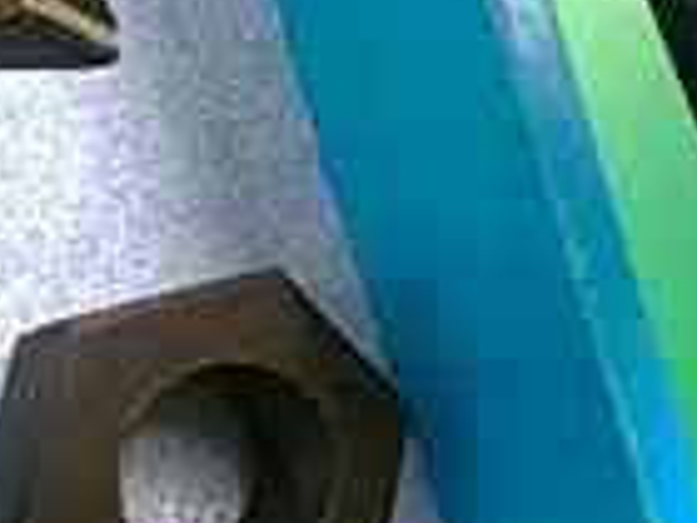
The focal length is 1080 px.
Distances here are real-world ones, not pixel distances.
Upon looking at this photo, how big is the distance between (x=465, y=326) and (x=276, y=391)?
5.3cm

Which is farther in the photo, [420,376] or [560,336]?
[420,376]

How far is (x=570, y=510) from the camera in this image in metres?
0.28

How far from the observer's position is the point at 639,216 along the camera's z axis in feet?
1.28

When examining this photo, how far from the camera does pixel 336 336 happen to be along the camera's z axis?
0.955ft

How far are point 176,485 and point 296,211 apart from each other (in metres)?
0.08

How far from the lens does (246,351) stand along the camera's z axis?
0.28 metres

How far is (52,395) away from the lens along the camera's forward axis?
256 mm

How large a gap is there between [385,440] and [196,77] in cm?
11.2

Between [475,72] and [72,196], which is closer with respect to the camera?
[475,72]

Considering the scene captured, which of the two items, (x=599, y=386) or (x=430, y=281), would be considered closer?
(x=599, y=386)

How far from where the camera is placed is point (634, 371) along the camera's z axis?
0.844 feet

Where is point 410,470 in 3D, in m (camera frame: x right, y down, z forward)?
(0.019, 0.063, 0.325)

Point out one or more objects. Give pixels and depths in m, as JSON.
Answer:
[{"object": "bin wall", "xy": [505, 445], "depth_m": 0.293}, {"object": "nut", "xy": [57, 445], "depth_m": 0.251}]

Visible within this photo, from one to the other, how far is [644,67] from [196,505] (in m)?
0.23

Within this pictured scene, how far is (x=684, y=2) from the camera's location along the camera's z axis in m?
0.17

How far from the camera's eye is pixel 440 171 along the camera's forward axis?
0.29 metres

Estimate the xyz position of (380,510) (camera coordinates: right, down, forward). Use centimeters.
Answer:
(0.9, 6.7, 28.9)
